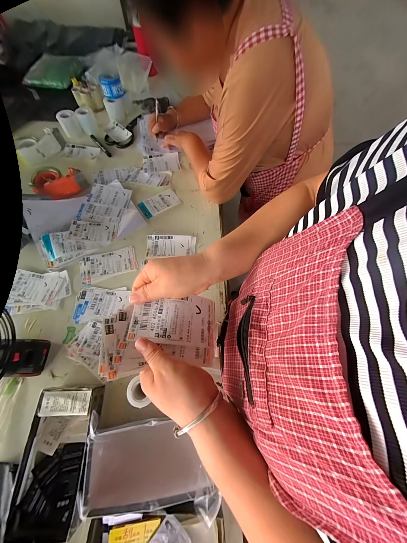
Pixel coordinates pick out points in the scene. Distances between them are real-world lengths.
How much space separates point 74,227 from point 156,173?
13.40 inches

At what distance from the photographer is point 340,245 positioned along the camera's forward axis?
18.5 cm

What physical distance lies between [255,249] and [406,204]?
16.5 centimetres

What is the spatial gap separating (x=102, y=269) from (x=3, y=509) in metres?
0.478

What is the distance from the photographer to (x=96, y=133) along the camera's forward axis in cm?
81.2

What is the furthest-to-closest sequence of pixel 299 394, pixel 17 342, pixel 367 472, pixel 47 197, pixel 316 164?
1. pixel 316 164
2. pixel 47 197
3. pixel 17 342
4. pixel 299 394
5. pixel 367 472

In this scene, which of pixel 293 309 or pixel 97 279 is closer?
pixel 293 309

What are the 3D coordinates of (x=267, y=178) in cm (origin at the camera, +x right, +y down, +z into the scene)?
(23.9, -34.9, 73.6)

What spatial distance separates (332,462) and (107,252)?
24.08 inches

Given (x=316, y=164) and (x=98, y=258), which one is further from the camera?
(x=316, y=164)

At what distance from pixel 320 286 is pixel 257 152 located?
1.693 feet

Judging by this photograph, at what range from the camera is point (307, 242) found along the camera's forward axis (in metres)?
0.222

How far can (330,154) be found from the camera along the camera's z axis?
27.42 inches

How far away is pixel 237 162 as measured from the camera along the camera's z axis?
539 millimetres

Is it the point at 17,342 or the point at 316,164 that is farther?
the point at 316,164

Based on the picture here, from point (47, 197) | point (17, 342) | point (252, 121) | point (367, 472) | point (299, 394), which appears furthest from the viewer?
point (47, 197)

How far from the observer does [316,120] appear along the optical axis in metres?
0.579

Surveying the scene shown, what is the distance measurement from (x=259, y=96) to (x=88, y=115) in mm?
720

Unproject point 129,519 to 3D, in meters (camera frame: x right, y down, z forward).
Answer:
(-0.121, 0.405, 0.322)

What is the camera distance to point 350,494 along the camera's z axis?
0.415 feet

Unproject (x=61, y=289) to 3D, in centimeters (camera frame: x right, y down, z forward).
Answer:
(-38.2, 4.9, 52.7)

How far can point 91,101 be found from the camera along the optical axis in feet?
2.817

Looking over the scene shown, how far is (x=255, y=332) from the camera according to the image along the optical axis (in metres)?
0.228
